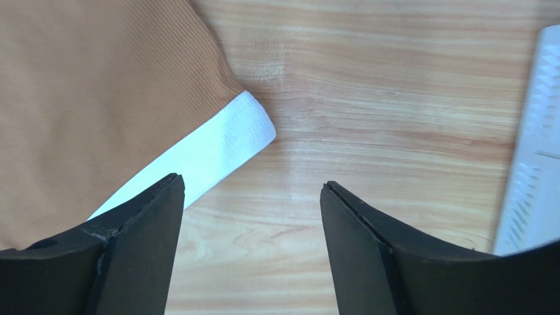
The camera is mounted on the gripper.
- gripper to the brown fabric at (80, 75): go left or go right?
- Left.
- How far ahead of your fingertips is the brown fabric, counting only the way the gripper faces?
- Approx. 81 mm.
